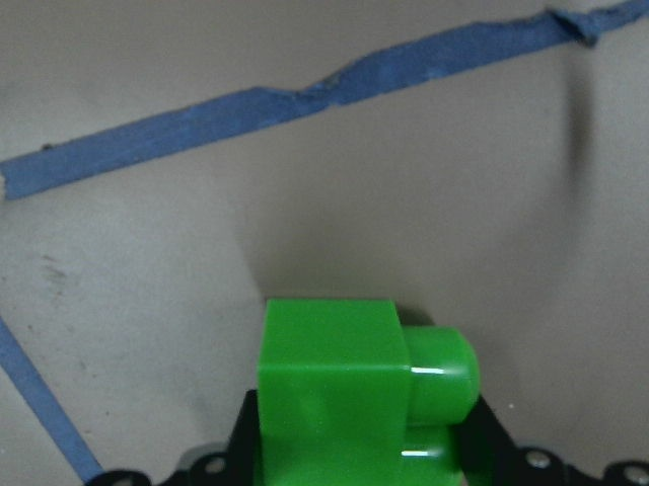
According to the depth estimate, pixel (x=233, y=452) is 115mm from the camera.
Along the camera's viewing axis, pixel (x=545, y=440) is 166mm out.
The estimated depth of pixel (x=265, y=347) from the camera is 121mm.
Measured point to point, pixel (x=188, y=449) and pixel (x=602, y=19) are 177mm apart.
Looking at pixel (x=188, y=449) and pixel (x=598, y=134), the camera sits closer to pixel (x=598, y=134).
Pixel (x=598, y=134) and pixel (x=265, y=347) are 101mm apart.
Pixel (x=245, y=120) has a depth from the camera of 117mm.
